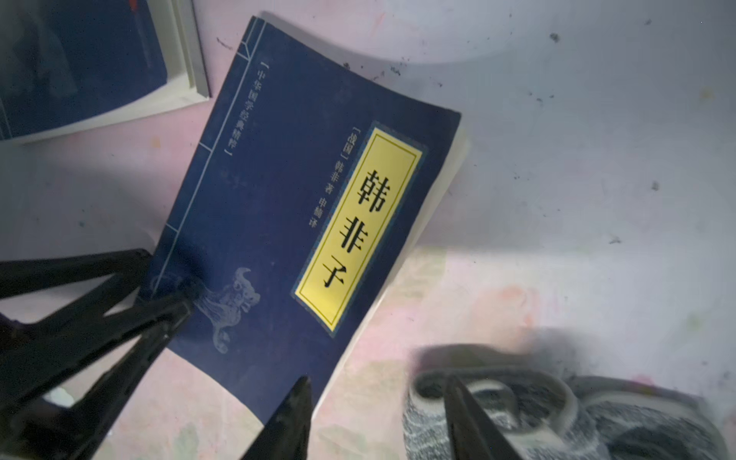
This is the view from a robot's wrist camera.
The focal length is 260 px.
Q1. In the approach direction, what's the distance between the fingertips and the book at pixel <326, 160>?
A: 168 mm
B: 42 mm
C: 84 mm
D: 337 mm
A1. C

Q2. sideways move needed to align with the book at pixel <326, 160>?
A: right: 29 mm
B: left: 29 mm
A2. B

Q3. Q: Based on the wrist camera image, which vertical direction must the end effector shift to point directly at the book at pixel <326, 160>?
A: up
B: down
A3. A

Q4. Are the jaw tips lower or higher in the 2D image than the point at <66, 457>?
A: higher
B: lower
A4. A

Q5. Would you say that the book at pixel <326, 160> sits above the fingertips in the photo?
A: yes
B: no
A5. A

